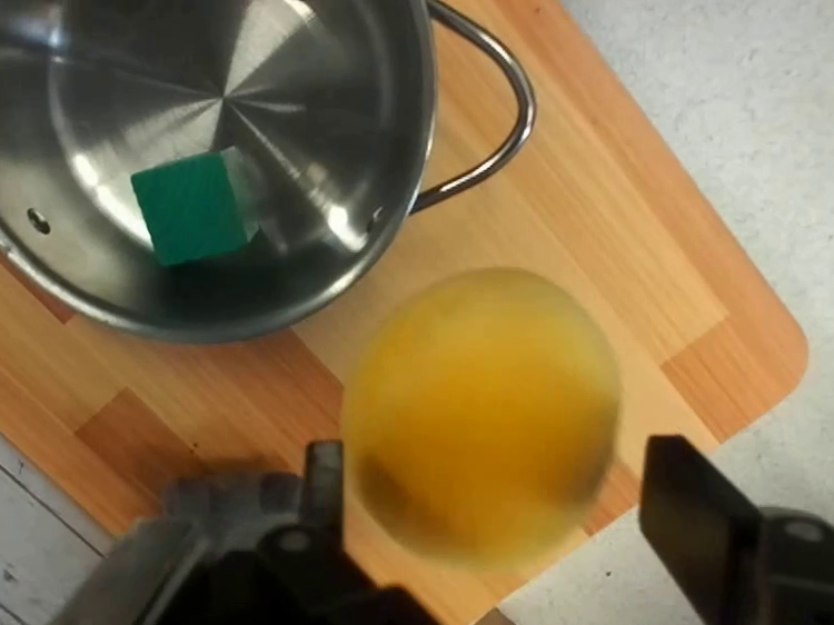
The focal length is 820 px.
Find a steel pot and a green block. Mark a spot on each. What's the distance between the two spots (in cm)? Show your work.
Steel pot: at (188, 300), depth: about 25.4 cm
Green block: at (194, 210), depth: about 25.4 cm
Gap across the image: about 2.8 cm
Depth gap = 25.4 - 25.4 = 0.0 cm
Distance = sqrt(gap across the image^2 + depth gap^2) = sqrt(2.8^2 + 0.0^2) = 2.8 cm
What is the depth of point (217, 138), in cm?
27.1
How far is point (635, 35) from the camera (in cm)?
78.8
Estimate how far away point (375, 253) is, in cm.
23.0
